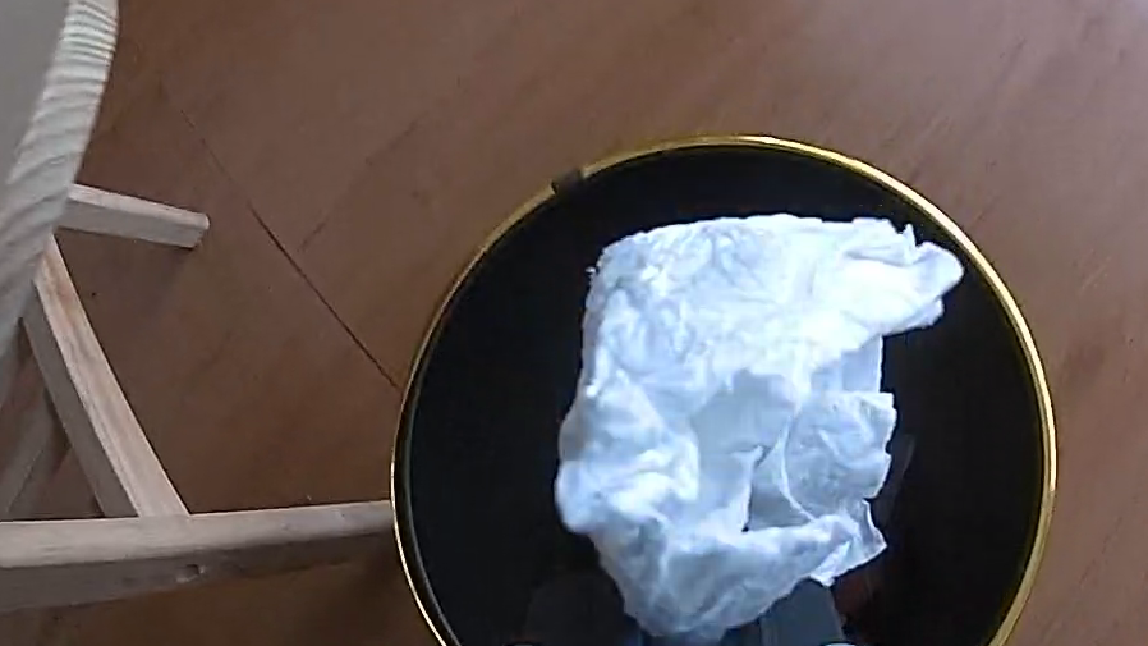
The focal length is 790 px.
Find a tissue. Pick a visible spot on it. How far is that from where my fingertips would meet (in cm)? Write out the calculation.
Where the fingertips would meet: at (689, 544), depth ≈ 12.9 cm
Tissue: at (724, 444), depth ≈ 8.7 cm
Forward = object depth − fingertip depth = 8.7 − 12.9 = -4.2 cm
Right of the fingertips ≈ 0.4 cm
Down from the fingertips ≈ -2.4 cm
Straight-line distance = √(forward² + right² + down²) = √((-4.2)² + 0.4² + (-2.4)²) = 4.9 cm
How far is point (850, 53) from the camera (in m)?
0.593
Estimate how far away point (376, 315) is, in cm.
60.2
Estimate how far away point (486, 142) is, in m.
0.627
